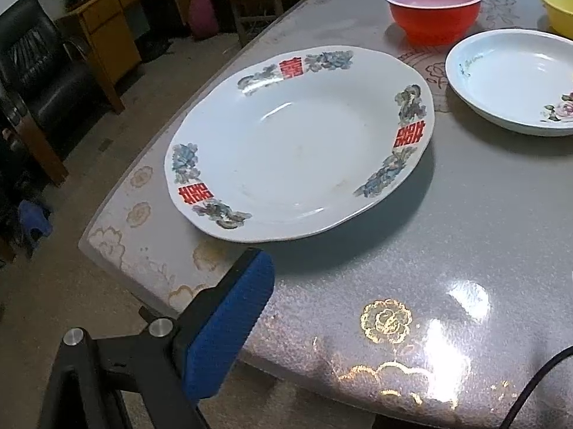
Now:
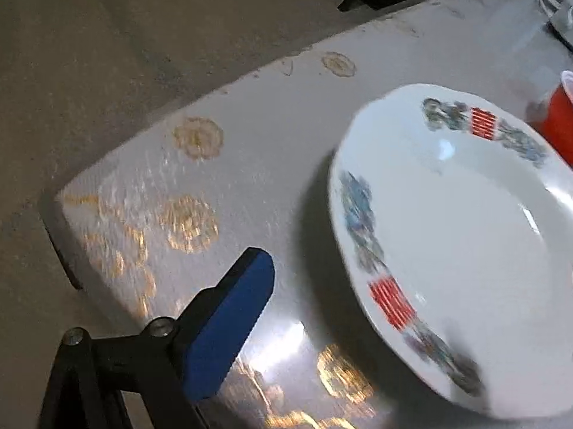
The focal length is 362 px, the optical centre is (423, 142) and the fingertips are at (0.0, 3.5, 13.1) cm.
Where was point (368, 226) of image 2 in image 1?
[190, 164]
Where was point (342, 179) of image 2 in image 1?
[174, 149]
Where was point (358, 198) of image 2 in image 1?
[185, 153]
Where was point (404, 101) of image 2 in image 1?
[225, 90]
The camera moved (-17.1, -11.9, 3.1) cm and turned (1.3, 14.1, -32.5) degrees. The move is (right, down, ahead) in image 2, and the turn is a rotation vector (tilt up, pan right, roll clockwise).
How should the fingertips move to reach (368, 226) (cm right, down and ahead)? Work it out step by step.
Same point in image 1: (190, 164)
Lens distortion: too large to triangulate
Estimated depth ≈ 14.1 cm
Right of the camera = (x - centre x) × depth / focal length = (368 - 423) × 14.1 / 362 = -2.1 cm
Down from the camera = (y - centre y) × depth / focal length = (226 - 142) × 14.1 / 362 = 3.3 cm
From the fingertips = (right, down, depth) - fingertips = (-2.1, 3.3, 14.1) - (0.0, 3.5, 13.1) = (-2.1, -0.2, 1.0) cm
Between the fingers? maybe
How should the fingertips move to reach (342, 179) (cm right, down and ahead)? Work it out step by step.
Same point in image 1: (174, 149)
Lens distortion: too large to triangulate
Estimated depth ≈ 14.2 cm
Right of the camera = (x - centre x) × depth / focal length = (342 - 423) × 14.2 / 362 = -3.2 cm
Down from the camera = (y - centre y) × depth / focal length = (179 - 142) × 14.2 / 362 = 1.5 cm
From the fingertips = (right, down, depth) - fingertips = (-3.2, 1.5, 14.2) - (0.0, 3.5, 13.1) = (-3.2, -2.0, 1.1) cm
Between the fingers? no
